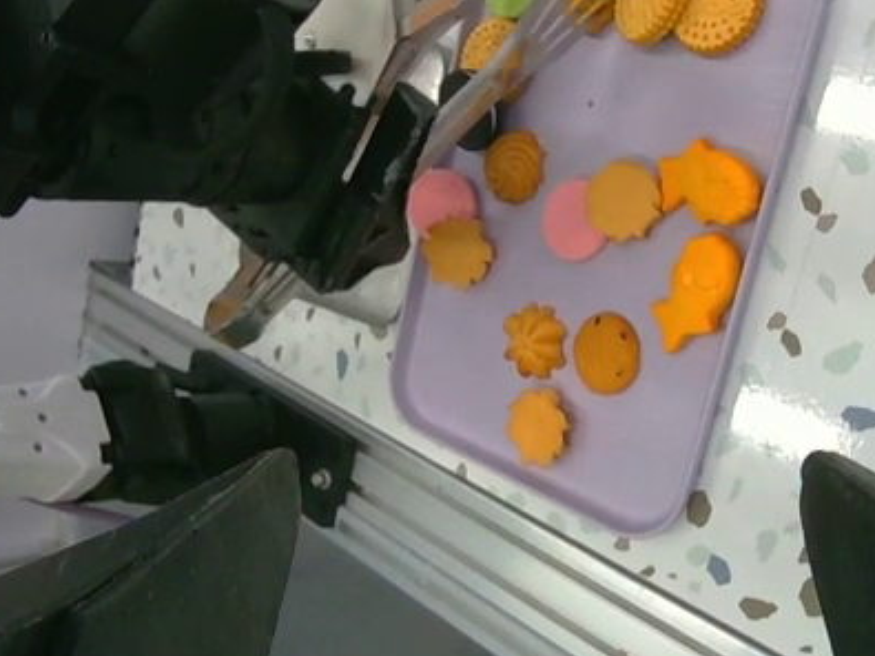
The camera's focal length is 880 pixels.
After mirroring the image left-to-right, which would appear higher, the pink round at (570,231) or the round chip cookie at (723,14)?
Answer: the round chip cookie
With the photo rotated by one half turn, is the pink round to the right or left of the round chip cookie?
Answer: right
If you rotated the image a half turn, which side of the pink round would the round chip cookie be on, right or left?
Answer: left
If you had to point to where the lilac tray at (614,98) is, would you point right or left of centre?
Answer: right
